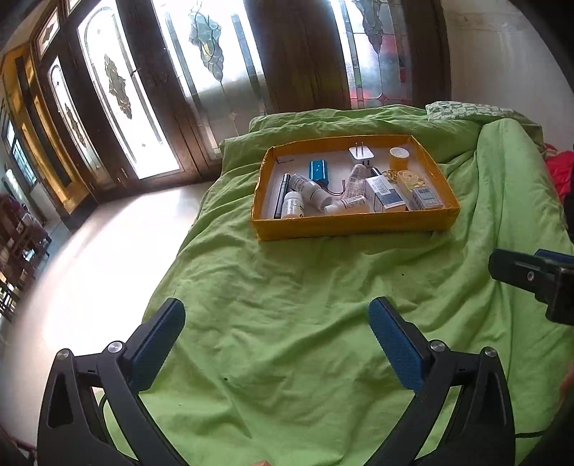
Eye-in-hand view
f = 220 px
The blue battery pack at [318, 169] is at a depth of 38.1 centimeters.
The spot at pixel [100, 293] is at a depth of 105.8 centimeters.
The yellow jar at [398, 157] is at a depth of 34.1 centimeters.
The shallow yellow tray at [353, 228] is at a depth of 28.5 centimeters.
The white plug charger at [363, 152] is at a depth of 38.9 centimeters.
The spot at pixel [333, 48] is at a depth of 74.5 centimeters.
